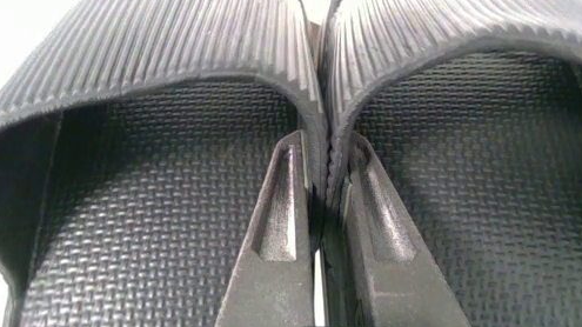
Distance of pixel (416, 174) from the lens (inches)? Return JSON.
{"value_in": 5.0}

What's the distance from my viewpoint to pixel (568, 121) (inches)? Return JSON.
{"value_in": 5.0}

Depth to pixel (517, 144), please. Give it in inches. Return JSON.
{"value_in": 5.1}

Let me know the depth of pixel (225, 160). Give it in inches. Return JSON.
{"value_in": 5.1}

How far back from the lens is pixel (572, 147) (inches)? Return JSON.
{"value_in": 4.9}

What's the range from the camera to pixel (261, 133) (inches)? Return JSON.
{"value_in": 5.2}

Work out how far pixel (189, 167) is from the camera's viewpoint. Give it in inches. Return JSON.
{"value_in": 5.2}

